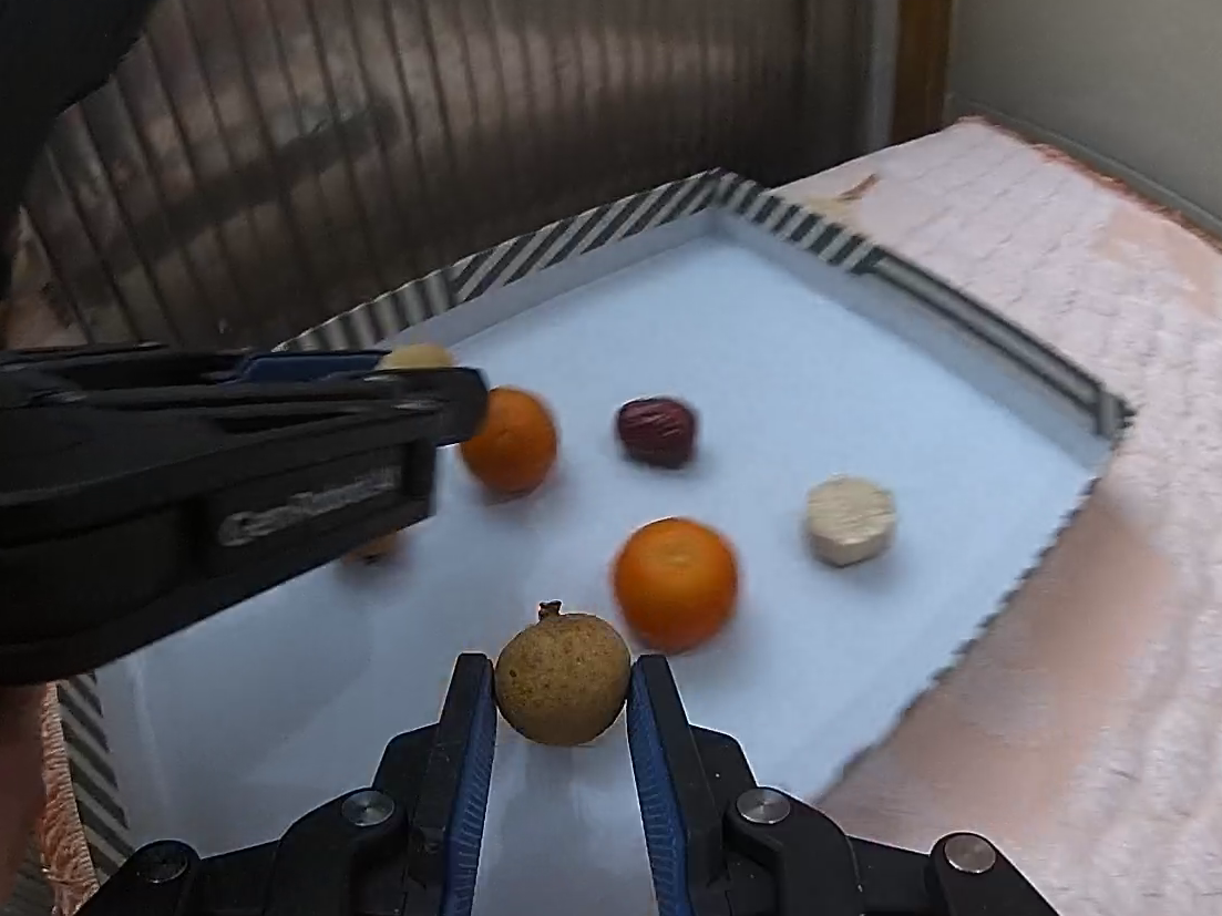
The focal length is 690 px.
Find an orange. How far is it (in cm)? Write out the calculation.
Position in the image: (675, 575)
Opposite edges: (653, 523), (702, 643)
Apparent size = √((702 − 653)² + (643 − 523)²) = 130 px
True size ≈ 3.3 cm
Depth = focal length × true size / apparent size = 690 × 3.3 / 130 = 17.5 cm
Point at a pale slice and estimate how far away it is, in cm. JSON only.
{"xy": [848, 510], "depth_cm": 18.1}
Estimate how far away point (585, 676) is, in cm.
11.2
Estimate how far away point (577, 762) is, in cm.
15.9
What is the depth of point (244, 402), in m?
0.09
